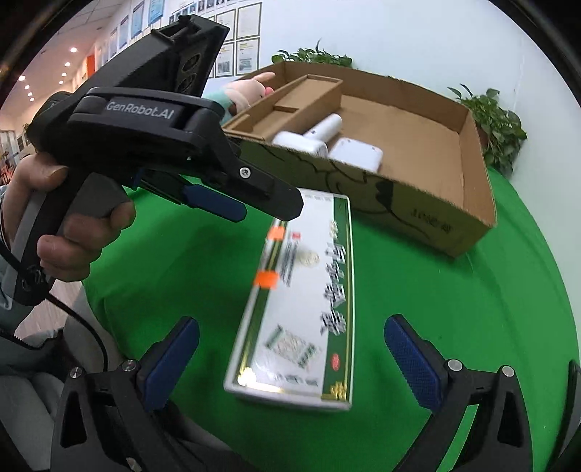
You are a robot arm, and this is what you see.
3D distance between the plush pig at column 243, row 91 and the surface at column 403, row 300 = 0.354 m.
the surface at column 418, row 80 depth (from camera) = 0.746 m.
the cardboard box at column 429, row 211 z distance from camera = 0.166 m.
